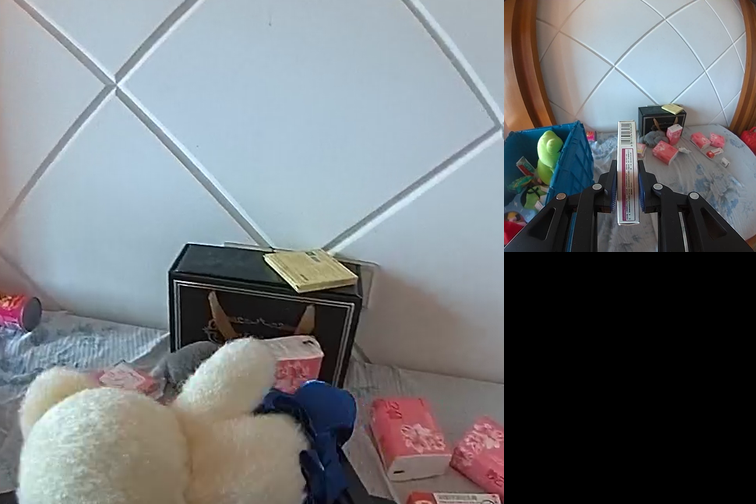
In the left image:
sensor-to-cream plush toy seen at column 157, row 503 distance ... 7.5 cm
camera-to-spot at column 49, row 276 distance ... 89.5 cm
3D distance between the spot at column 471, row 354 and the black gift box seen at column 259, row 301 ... 42.4 cm
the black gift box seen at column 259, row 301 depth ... 68.0 cm
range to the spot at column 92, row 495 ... 7.1 cm
